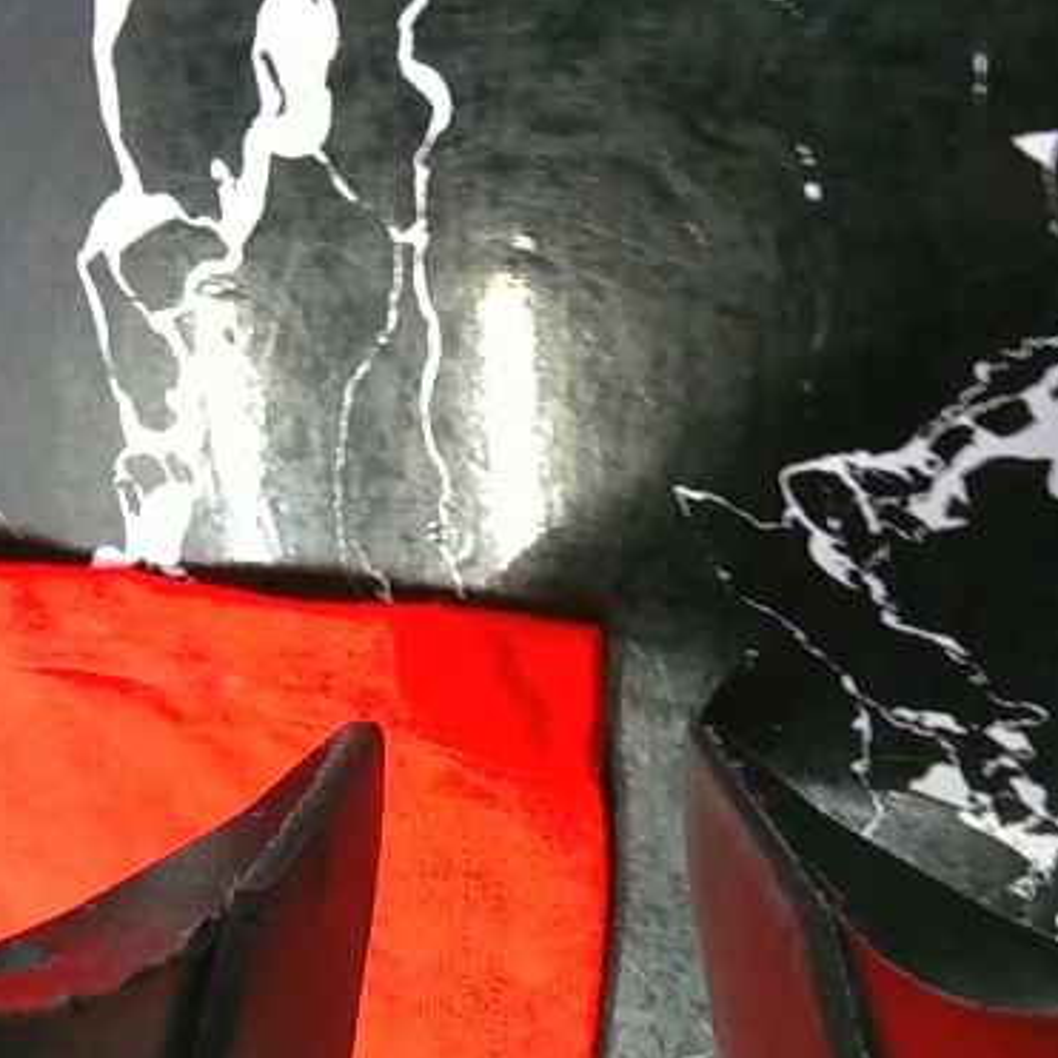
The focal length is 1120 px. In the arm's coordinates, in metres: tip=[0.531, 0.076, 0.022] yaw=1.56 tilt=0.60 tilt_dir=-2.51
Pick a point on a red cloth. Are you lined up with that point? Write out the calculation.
Red cloth: at (47, 700)
Where the gripper would land if lowered straight down: (556, 708)
Offset right in the image ≈ -0.099 m
Offset up in the image ≈ -0.019 m
Image right, in the arm's axes = (cos(yaw), sin(yaw)) = (cos(1.56), sin(1.56)) = (0.011, 1.000)
Image up, in the arm's axes = (-sin(yaw), cos(yaw)) = (-1.000, 0.011)
Move = offset right · image right + offset up · image up = -0.099 · (0.011, 1.000) + (-0.019) · (-1.000, 0.011) = (0.018, -0.099) m
Goal = tip + move = (0.531, 0.076) + (0.018, -0.099) = (0.549, -0.023) m
Distance to move = √(0.018² + (-0.099)²) = 0.101 m
Lined up (within 0.02 m)? 0.101 ≥ 0.02, so no
